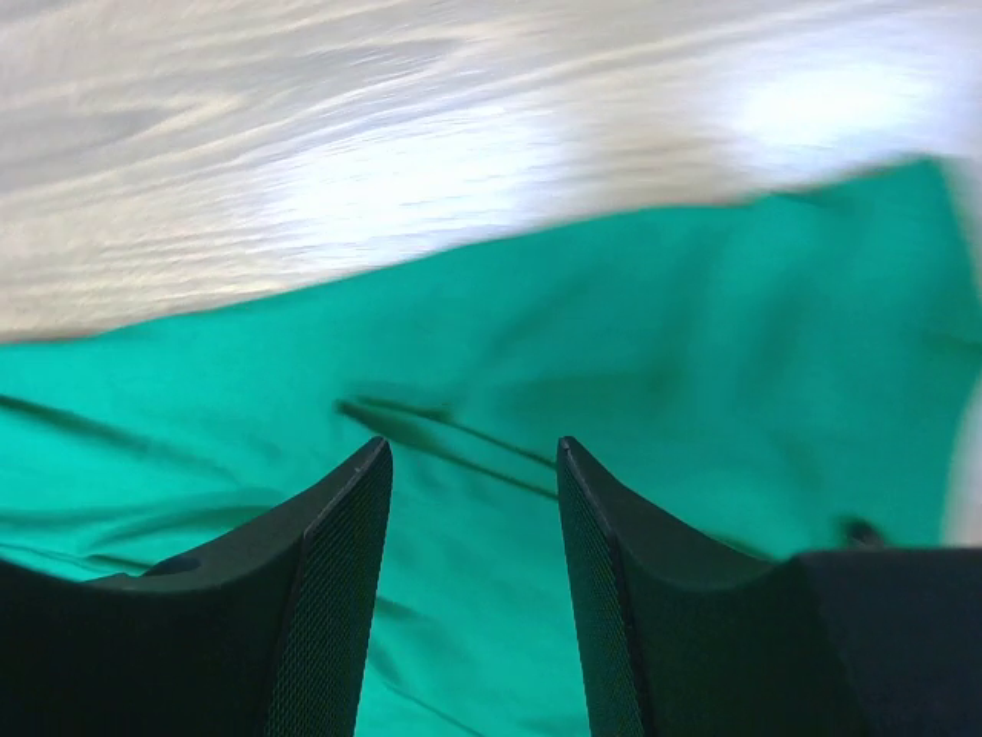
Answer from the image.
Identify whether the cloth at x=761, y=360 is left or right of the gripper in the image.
Right, as far as I can tell.
